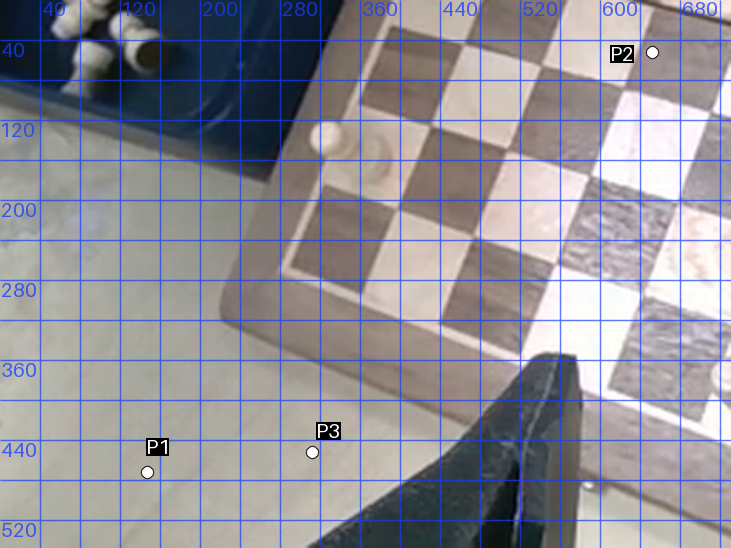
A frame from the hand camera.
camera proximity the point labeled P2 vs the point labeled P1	point labeled P2
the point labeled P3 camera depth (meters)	0.441
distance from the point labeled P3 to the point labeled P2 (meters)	0.178
